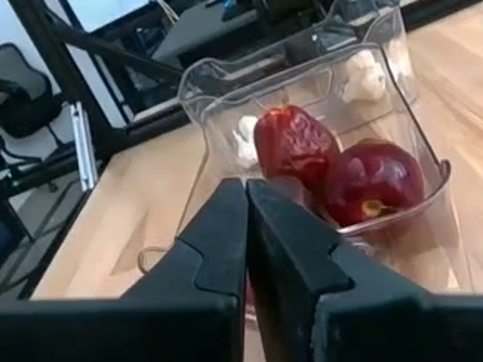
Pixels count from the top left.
Input: What does the glossy dark red apple at (x=372, y=180) measure across in centimetres? No need to be exact. Use a full sentence.
Output: The span of the glossy dark red apple at (x=372, y=180) from edge to edge is 7 centimetres.
Input: Depth estimate for the glossy dark red apple at (x=372, y=180), please. I need it in centimetres. No need to be exact. Use a full sentence.
Output: The glossy dark red apple at (x=372, y=180) appears at a camera distance of 32 centimetres.
